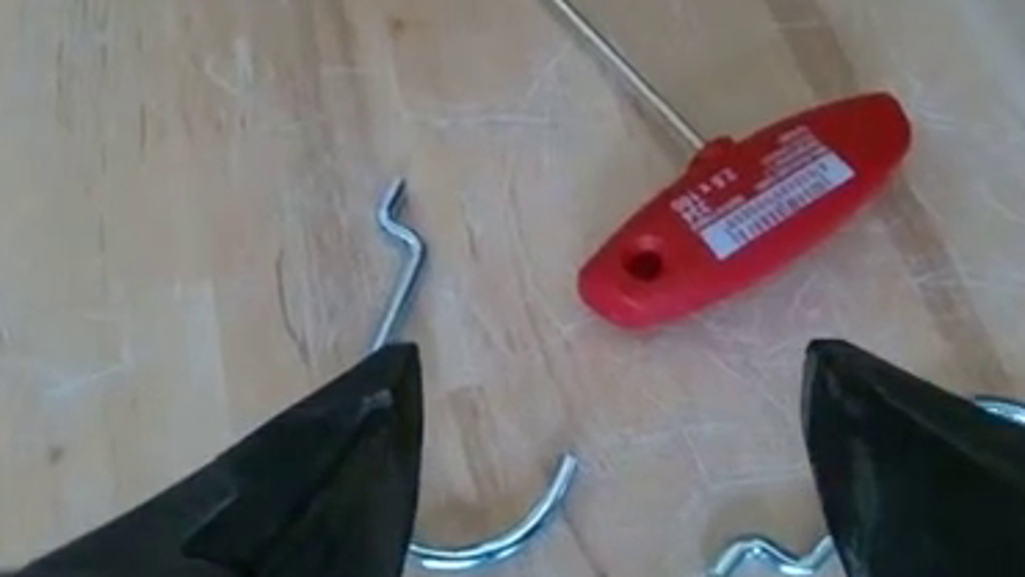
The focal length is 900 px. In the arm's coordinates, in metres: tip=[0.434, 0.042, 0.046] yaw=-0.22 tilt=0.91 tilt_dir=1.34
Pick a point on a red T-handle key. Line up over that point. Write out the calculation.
Red T-handle key: at (739, 213)
Going straight down, the gripper lands at: (588, 503)
Gap right in the picture: about 0.027 m
Gap up in the picture: about 0.049 m
Picture right, in the arm's axes = (cos(yaw), sin(yaw)) = (cos(-0.22), sin(-0.22)) = (0.976, -0.218)
Picture up, in the arm's axes = (-sin(yaw), cos(yaw)) = (0.218, 0.976)
Move = gap right * picture right + gap up * picture up = 0.027 * (0.976, -0.218) + 0.049 * (0.218, 0.976) = (0.037, 0.042) m
Target = tip + move = (0.434, 0.042) + (0.037, 0.042) = (0.471, 0.084) m
Length of the move = sqrt(0.037^2 + 0.042^2) = 0.056 m
Lined up before moving (within 0.02 m)? 0.056 >= 0.02, so no
